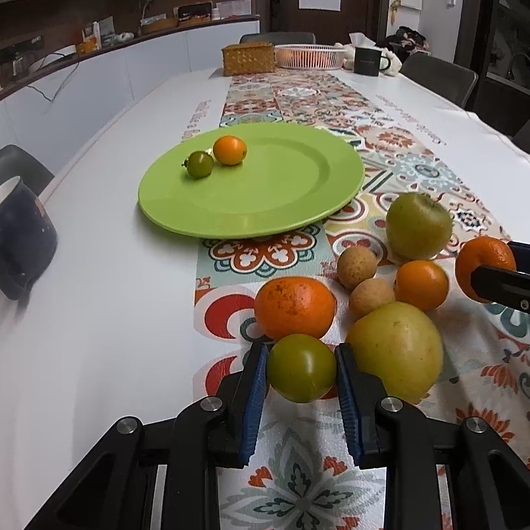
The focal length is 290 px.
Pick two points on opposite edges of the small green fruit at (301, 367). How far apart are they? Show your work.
Actual span ≈ 2.9 cm
Edges: (301, 333), (301, 403)
Span in pixels = 403 - 333 = 70 px
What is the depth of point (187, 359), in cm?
15.2
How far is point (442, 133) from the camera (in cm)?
39.7
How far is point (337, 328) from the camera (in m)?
0.168
